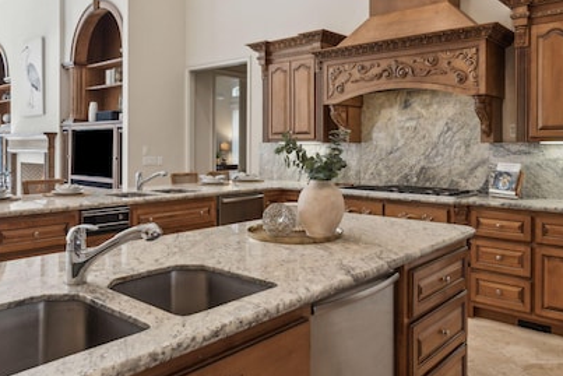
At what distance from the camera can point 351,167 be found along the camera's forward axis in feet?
17.6

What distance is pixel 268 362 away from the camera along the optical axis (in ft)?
4.24

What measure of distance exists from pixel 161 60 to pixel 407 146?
3.63 metres

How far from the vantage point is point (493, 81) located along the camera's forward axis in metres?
4.01

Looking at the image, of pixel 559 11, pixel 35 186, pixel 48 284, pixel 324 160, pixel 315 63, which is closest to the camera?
pixel 48 284

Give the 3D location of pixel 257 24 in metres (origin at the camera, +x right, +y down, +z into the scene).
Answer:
(-0.31, -2.13, 6.07)

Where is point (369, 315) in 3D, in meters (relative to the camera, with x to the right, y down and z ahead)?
(0.31, 0.45, 1.74)

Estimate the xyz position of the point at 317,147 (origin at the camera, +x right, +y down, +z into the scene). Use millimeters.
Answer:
(421, -480, 5572)

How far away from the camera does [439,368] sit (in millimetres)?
2211

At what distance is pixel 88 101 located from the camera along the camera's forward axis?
751 cm

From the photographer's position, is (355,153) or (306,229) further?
(355,153)

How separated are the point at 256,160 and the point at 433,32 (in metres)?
2.83

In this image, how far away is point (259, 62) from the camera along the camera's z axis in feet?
18.5

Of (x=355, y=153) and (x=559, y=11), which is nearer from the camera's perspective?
(x=559, y=11)

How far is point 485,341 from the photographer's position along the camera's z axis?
11.5 ft

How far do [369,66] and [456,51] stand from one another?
831 millimetres

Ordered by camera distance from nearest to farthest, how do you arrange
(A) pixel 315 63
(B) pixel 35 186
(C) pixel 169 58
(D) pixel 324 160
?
(D) pixel 324 160 < (B) pixel 35 186 < (A) pixel 315 63 < (C) pixel 169 58

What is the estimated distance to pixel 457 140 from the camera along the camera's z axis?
4527 mm

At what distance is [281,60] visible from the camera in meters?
5.41

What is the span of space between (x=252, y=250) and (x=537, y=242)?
8.46 feet

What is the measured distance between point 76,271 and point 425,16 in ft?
12.7

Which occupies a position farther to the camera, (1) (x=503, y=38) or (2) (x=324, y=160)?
(1) (x=503, y=38)

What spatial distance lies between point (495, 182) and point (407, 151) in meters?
1.02
